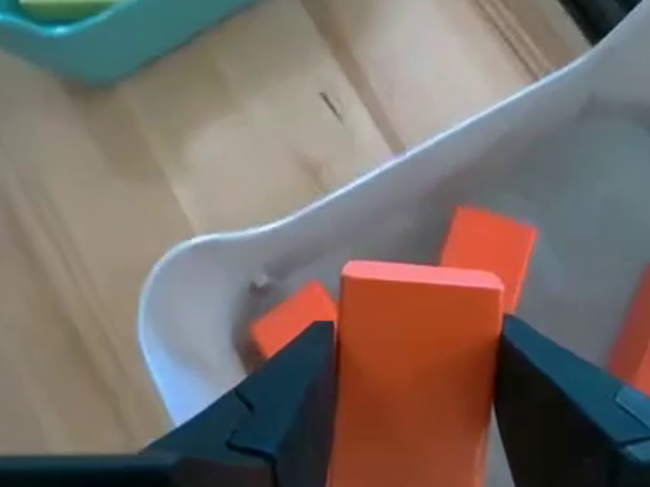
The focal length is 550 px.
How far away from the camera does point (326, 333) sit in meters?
0.099

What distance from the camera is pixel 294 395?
0.074m

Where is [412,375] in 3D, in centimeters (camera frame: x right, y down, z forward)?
(1.5, 2.2, 9.1)

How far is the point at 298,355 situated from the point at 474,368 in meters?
0.030

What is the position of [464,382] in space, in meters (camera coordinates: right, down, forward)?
(0.024, 0.023, 0.090)

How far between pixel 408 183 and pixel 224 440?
14.6 cm

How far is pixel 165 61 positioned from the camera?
0.253m

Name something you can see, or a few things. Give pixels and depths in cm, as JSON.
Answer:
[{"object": "smooth orange-red rectangular bar", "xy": [419, 385], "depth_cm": 9.1}, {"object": "white plastic bin", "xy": [370, 222], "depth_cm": 21.4}]

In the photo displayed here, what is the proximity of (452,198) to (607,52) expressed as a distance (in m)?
0.078

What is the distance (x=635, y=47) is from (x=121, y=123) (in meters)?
0.207

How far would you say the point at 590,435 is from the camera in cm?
6.2

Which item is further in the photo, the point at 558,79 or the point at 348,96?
the point at 348,96

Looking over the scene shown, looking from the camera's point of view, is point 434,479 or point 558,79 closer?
point 434,479

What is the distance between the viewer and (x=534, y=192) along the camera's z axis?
0.705 ft

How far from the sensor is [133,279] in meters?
0.237

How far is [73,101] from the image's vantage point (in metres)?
0.255

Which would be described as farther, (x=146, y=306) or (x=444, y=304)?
(x=146, y=306)

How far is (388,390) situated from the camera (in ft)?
0.300
